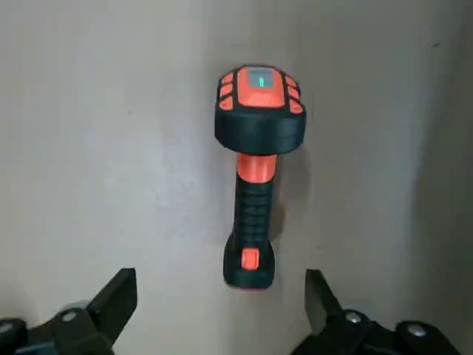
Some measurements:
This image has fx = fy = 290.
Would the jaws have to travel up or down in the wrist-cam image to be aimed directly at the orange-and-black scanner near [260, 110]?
up

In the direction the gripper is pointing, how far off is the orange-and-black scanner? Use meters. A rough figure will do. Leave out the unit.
0.07

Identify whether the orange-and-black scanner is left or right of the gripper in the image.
right

